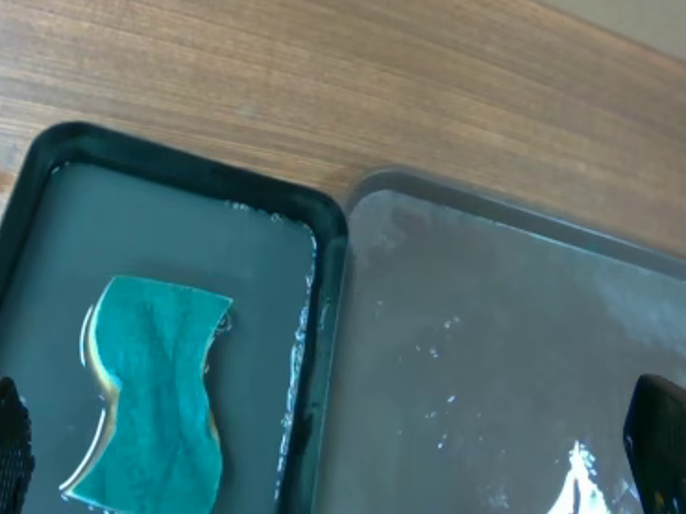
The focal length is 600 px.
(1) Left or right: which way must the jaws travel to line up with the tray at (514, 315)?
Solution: Hmm, right.
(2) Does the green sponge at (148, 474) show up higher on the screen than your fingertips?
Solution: No.
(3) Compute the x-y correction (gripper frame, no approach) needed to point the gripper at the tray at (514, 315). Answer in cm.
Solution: The sideways and vertical offset from the gripper's axis to the tray at (514, 315) is 13.7 centimetres right and 19.8 centimetres down.
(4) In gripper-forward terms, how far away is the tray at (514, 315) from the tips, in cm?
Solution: Estimated 28.6 centimetres.
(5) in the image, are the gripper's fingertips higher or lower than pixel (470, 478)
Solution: In the image, the gripper's fingertips appear higher than pixel (470, 478).
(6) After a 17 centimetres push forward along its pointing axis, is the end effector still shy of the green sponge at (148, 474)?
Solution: no
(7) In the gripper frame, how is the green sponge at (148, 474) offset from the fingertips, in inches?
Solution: Move the gripper 3.4 inches left, 6.9 inches down and 5.1 inches forward.
